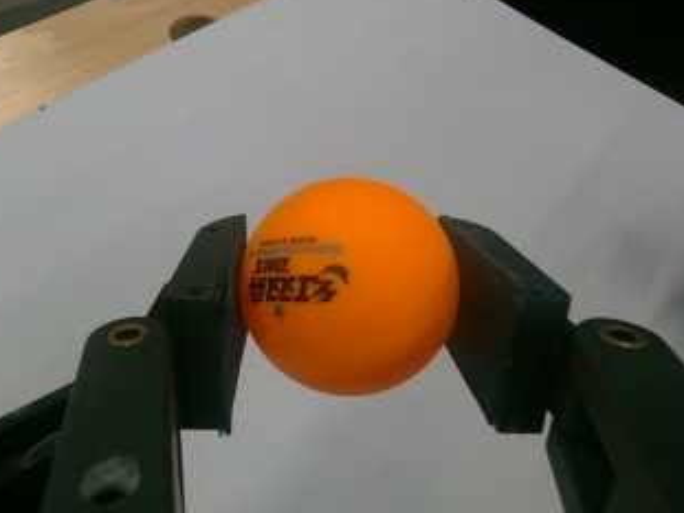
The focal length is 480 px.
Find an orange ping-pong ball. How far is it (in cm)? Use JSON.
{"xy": [350, 285], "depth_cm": 8.1}
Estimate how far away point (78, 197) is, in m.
0.273
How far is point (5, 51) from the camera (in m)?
0.350
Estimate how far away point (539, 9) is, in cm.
50.4
